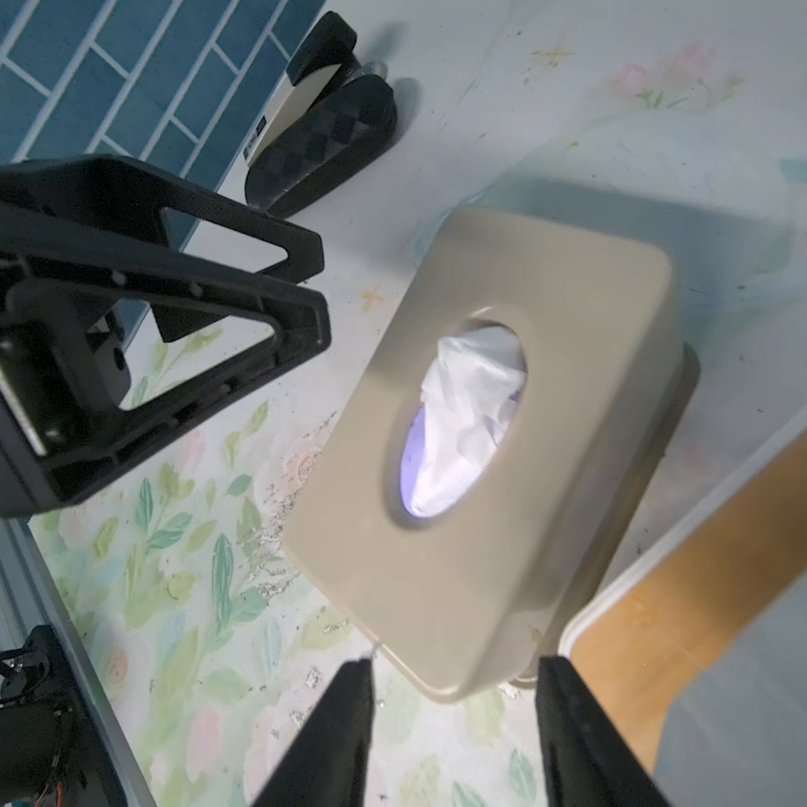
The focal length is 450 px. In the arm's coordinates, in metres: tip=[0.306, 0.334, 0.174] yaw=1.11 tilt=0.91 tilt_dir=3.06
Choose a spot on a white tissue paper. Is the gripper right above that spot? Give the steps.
White tissue paper: at (473, 382)
Where the gripper would land: (580, 632)
Offset right in the picture ≈ -0.013 m
Offset up in the picture ≈ 0.086 m
Picture right, in the arm's axes = (cos(yaw), sin(yaw)) = (cos(1.11), sin(1.11)) = (0.445, 0.896)
Picture up, in the arm's axes = (-sin(yaw), cos(yaw)) = (-0.896, 0.445)
Move = offset right * picture right + offset up * picture up = -0.013 * (0.445, 0.896) + 0.086 * (-0.896, 0.445) = (-0.083, 0.027) m
New position = tip + move = (0.306, 0.334) + (-0.083, 0.027) = (0.223, 0.361) m
Length of the move = sqrt((-0.083)^2 + 0.027^2) = 0.087 m
Lined up (within 0.02 m)? 0.087 >= 0.02, so no
